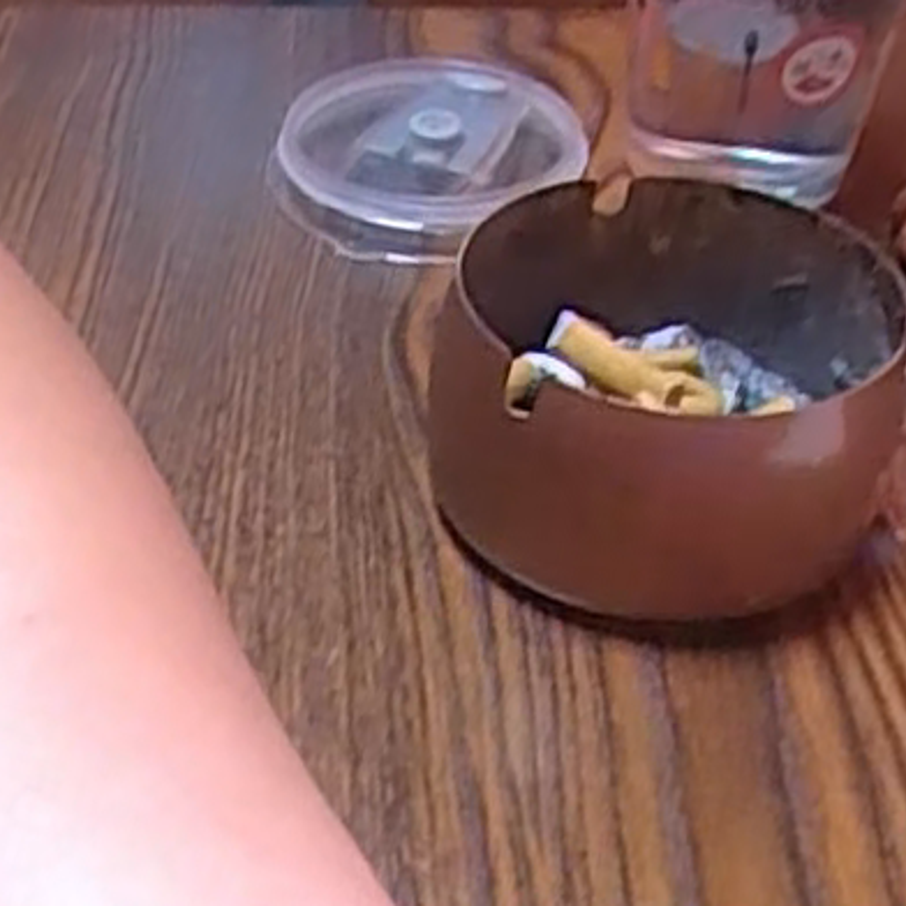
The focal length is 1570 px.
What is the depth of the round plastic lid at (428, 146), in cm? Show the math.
Opposite edges: (270, 159), (589, 159)
Actual size ≈ 8.5 cm
Size in the image = 589 - 270 = 319 px
Depth = focal length × actual size / size in the image = 1570 × 8.5 / 319 = 41.8 cm
